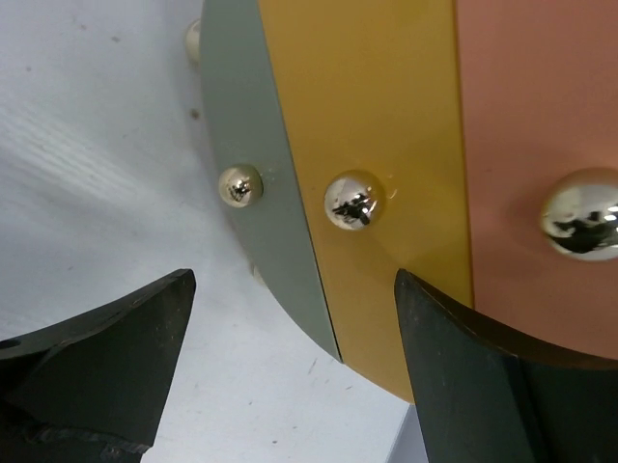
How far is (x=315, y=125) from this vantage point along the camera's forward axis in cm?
14.2

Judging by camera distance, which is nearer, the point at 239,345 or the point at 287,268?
the point at 287,268

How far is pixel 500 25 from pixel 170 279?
12.0cm

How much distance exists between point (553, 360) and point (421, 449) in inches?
19.70

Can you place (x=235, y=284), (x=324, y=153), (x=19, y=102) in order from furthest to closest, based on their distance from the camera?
(x=235, y=284) > (x=19, y=102) > (x=324, y=153)

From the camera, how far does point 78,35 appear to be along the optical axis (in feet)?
0.622

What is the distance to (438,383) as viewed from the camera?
0.334ft

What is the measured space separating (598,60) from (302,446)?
0.355 meters

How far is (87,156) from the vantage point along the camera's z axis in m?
0.200

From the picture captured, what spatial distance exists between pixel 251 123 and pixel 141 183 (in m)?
0.092

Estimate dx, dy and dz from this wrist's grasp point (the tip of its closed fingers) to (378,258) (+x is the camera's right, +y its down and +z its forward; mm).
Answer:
(33, -8, -2)

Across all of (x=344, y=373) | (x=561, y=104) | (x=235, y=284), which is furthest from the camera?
(x=344, y=373)

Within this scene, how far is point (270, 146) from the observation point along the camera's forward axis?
0.164 metres

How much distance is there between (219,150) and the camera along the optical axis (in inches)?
7.58

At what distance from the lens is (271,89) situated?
0.492 ft

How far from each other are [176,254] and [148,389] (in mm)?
140

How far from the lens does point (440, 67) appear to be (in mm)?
98

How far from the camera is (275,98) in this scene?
151mm

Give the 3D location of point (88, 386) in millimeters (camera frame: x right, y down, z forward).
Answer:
(-47, 32, 79)

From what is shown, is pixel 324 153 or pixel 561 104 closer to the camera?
pixel 561 104

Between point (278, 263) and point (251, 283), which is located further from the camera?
point (251, 283)

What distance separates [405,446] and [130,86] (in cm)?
49.2

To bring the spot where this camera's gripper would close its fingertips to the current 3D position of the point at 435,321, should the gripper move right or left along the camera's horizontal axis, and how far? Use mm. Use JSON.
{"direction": "right", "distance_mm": 41}

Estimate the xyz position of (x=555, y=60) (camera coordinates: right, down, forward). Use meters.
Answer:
(0.054, -0.039, 0.082)

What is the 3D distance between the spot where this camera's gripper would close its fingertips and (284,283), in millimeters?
62

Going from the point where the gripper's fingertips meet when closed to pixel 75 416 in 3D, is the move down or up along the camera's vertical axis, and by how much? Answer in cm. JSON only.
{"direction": "down", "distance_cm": 1.9}

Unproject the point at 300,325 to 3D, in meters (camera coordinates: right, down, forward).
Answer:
(-0.005, 0.051, 0.219)
